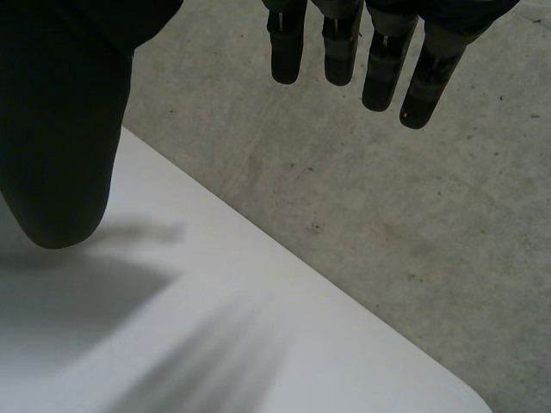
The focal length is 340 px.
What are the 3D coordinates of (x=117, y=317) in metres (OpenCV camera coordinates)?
(-0.151, 0.111, 0.329)

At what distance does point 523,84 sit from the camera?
54.5 cm

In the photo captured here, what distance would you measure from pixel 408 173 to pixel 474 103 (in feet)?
0.513

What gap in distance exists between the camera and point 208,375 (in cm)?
32.8

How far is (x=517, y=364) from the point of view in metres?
0.598

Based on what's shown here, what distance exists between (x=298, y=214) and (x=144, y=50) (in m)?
0.521

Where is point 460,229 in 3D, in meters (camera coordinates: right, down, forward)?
(0.336, 0.046, 0.603)

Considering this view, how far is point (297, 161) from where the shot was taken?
69.0cm

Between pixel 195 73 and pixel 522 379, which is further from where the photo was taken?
pixel 195 73

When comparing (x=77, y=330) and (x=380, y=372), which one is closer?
(x=77, y=330)

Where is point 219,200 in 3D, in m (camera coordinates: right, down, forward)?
(-0.116, -0.006, 0.741)

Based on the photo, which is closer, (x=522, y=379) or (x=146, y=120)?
(x=522, y=379)

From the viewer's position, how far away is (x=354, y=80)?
0.631m

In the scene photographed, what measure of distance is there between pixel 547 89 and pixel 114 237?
0.687m

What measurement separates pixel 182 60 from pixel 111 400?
0.685 m

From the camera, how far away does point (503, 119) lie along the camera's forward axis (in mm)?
560

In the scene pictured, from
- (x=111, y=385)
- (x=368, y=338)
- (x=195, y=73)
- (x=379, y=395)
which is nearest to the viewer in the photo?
(x=111, y=385)

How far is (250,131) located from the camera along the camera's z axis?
2.353 feet

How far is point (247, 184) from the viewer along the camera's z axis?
734 millimetres

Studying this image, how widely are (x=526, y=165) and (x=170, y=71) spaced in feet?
2.371

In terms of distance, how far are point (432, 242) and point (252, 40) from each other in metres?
0.529

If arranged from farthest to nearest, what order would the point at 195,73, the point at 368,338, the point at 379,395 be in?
the point at 195,73
the point at 368,338
the point at 379,395

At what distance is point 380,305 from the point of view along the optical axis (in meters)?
0.669
